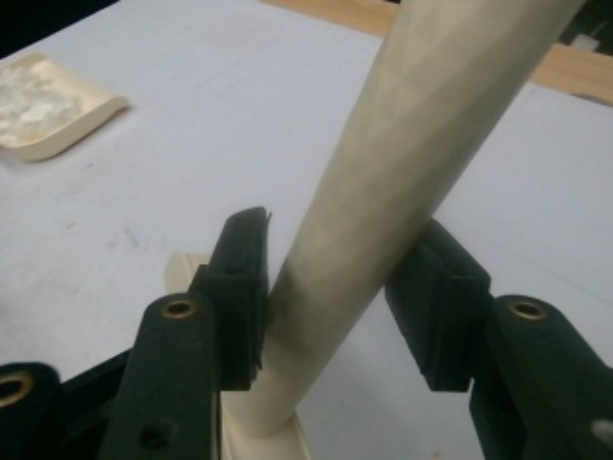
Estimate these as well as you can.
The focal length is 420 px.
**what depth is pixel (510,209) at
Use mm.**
250 millimetres, roughly.

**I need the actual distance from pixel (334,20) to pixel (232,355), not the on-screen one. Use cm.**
Around 46.6 centimetres, point to point.

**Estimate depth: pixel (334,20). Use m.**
About 0.463 metres from the camera.

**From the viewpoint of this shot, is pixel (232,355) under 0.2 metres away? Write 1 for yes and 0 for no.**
1

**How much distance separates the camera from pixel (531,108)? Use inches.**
That's 11.9 inches.

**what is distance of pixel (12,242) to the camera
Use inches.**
Around 11.2 inches.

